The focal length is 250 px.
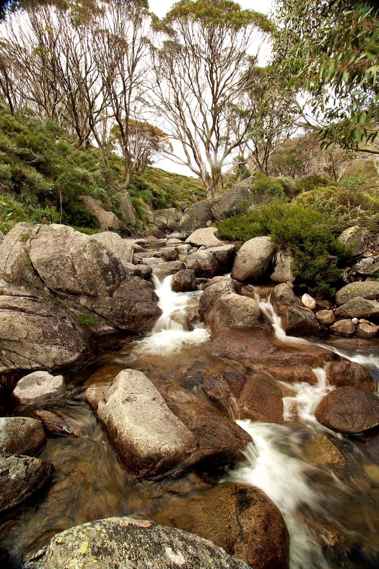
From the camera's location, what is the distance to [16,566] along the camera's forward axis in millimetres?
2072

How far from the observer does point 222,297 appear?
687cm

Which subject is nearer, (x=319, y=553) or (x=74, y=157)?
(x=319, y=553)

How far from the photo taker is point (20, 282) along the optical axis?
5859mm

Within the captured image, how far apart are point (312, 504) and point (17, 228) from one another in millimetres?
7949

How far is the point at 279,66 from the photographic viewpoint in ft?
23.5

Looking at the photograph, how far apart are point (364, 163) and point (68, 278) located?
33986 mm

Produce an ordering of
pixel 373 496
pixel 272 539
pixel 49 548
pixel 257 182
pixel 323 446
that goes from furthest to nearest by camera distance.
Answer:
pixel 257 182 → pixel 323 446 → pixel 373 496 → pixel 272 539 → pixel 49 548

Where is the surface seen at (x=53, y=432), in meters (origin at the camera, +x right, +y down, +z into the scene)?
(-1.91, 2.07, 3.50)

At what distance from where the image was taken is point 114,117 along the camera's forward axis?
20375mm

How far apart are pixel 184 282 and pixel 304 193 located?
11.9 m

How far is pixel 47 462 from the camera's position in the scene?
114 inches

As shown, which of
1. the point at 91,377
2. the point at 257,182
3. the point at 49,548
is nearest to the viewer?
the point at 49,548

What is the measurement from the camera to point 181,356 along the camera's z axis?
5.64m

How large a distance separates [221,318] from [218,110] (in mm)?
18720

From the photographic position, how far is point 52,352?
204 inches

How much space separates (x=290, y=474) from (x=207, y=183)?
2146 cm

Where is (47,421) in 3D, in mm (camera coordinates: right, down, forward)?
(-2023, 1944, 3568)

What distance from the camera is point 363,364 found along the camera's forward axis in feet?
17.3

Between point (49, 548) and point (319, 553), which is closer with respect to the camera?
point (49, 548)

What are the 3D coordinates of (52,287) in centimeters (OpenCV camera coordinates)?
(-334, 8, 610)

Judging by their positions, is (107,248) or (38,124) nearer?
(107,248)

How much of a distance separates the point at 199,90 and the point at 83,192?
12.5 metres
